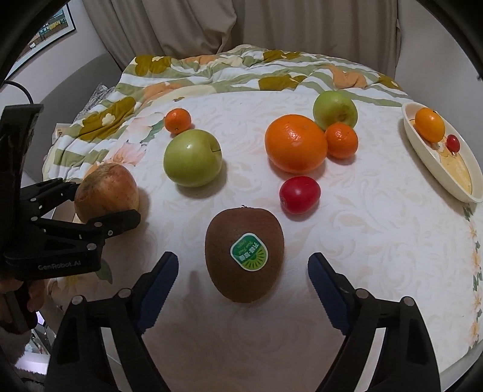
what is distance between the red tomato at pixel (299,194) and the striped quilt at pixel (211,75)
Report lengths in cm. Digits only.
84.4
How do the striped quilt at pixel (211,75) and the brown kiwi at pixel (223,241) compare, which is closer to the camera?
brown kiwi
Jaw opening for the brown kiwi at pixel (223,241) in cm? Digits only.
4.9
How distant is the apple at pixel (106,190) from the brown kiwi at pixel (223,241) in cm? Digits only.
11.0
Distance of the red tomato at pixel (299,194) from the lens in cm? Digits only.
13.3
